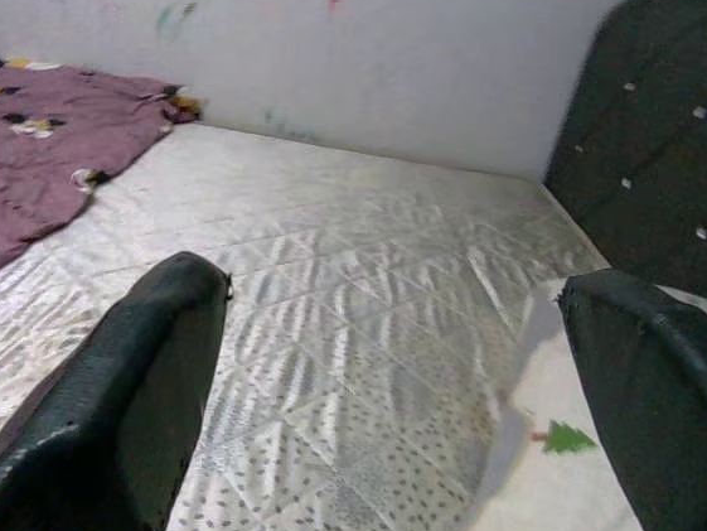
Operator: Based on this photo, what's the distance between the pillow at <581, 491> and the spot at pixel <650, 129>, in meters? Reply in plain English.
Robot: As the crow flies, the pillow at <581, 491> to the spot at pixel <650, 129> is 0.859 meters.
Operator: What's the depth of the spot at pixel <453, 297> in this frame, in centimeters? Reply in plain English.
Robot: The spot at pixel <453, 297> sits 88.7 centimeters from the camera.
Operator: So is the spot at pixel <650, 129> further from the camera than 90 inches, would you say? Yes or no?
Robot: No
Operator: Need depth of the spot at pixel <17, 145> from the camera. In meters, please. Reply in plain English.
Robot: The camera sees the spot at pixel <17, 145> at a depth of 1.067 meters.
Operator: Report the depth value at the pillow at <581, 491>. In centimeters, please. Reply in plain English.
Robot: Along the camera's viewing axis, the pillow at <581, 491> is 42.5 centimeters out.
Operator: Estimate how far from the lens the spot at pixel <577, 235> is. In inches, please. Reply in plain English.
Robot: Relative to the camera, the spot at pixel <577, 235> sits at a depth of 46.9 inches.
